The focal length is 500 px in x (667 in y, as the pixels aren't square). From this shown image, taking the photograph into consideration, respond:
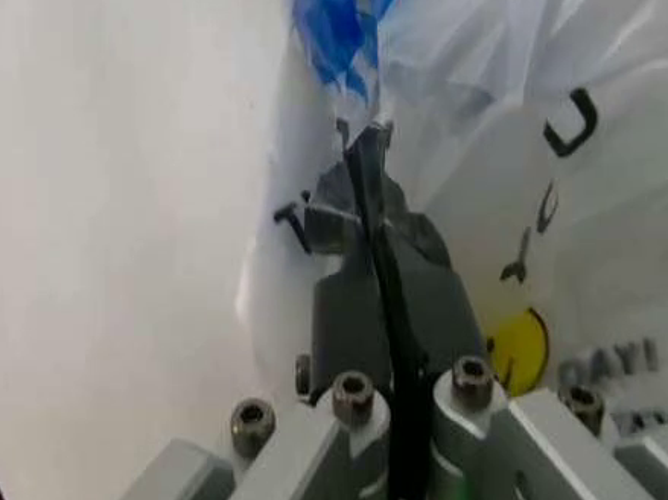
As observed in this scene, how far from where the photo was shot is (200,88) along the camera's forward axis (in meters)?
0.463

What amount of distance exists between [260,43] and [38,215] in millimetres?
354

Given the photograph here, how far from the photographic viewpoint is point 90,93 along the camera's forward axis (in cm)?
51.6

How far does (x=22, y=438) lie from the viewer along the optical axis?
722 millimetres

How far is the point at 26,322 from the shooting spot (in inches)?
25.67

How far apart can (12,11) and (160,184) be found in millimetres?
229

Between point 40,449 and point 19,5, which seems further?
point 40,449

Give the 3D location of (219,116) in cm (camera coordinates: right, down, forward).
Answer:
(-10.7, -9.4, 46.2)

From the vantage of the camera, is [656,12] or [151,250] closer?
[656,12]

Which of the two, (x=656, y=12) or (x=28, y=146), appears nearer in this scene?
(x=656, y=12)

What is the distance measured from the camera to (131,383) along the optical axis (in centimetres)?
59.6

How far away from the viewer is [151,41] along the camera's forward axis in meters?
0.472

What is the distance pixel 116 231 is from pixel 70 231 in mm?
74

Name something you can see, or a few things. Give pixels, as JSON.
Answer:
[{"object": "yellow smiley", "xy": [519, 344]}]

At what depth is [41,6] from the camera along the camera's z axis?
516mm

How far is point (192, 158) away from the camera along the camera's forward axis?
48.4 centimetres

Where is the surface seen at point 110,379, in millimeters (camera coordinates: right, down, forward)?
(-280, 121, 610)

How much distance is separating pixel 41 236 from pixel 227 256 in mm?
275
